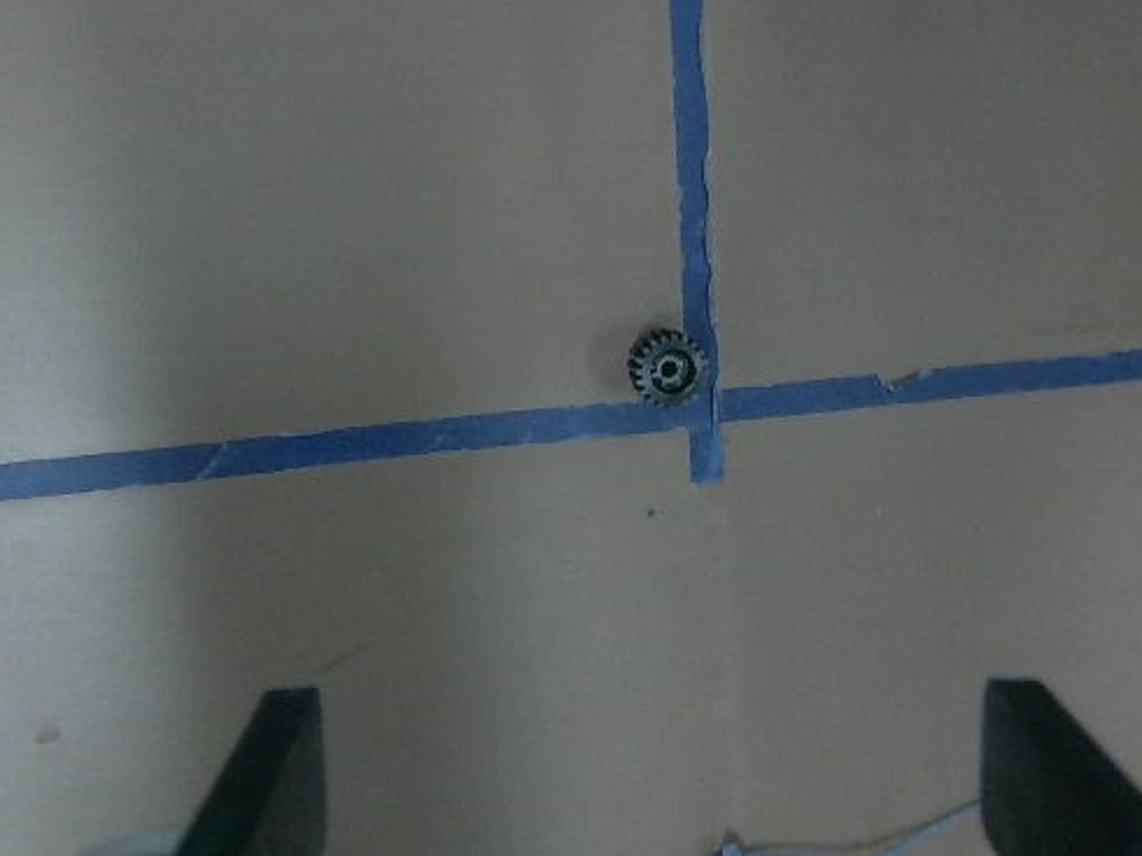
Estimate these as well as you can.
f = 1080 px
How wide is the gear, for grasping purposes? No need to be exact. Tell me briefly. 22 mm, roughly.
